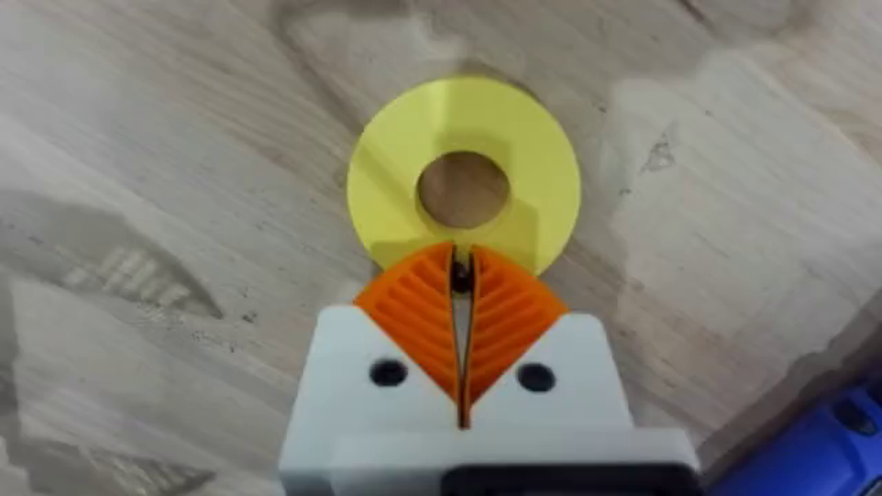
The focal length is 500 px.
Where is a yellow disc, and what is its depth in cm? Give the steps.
Pixel: (466, 112)
Opposite edges: (351, 169), (579, 177)
Span in the image = √((579 - 351)² + (177 - 169)²) = 228 px
Actual span ≈ 8.5 cm
Depth = focal length · actual span / span in the image = 500 · 8.5 / 228 = 18.6 cm
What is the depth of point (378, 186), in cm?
18.9
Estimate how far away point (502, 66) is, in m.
0.190
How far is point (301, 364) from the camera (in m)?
0.241
